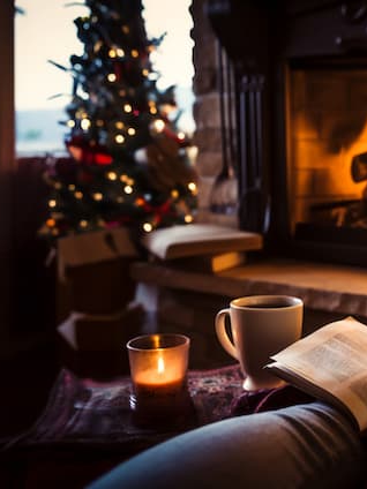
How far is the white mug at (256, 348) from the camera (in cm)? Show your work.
Edge pixels: (259, 295), (259, 390)
Physical size: about 12.8 cm
Size in pixels = 390 - 295 = 95 px
Focal length: about 760 px
Distance = focal length * physical size / size in pixels = 760 * 12.8 / 95 = 102.4 cm
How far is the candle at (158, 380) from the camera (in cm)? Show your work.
Edge pixels: (158, 333), (158, 417)
Physical size: about 10.4 cm
Size in pixels = 417 - 333 = 84 px
Distance = focal length * physical size / size in pixels = 760 * 10.4 / 84 = 94.1 cm
